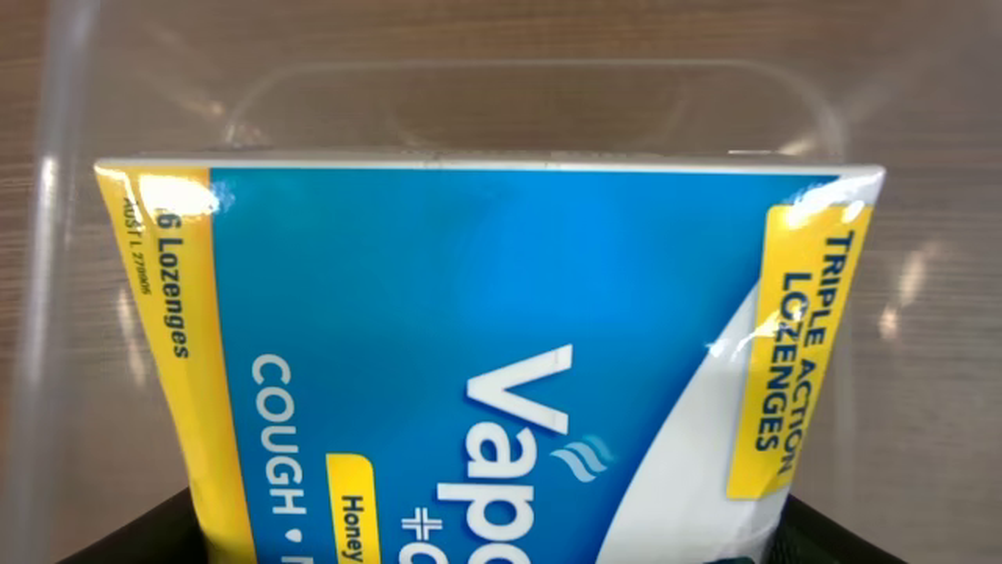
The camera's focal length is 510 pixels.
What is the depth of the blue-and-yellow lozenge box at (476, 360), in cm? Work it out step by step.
Physical span ≈ 7.6 cm
Endpoints: (155, 360), (828, 360)
Span in pixels = 828 - 155 = 673 px
Distance = focal length · physical span / span in pixels = 510 · 7.6 / 673 = 5.8 cm
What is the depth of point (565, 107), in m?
0.168
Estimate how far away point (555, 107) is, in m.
0.168
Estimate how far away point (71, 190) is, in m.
0.184
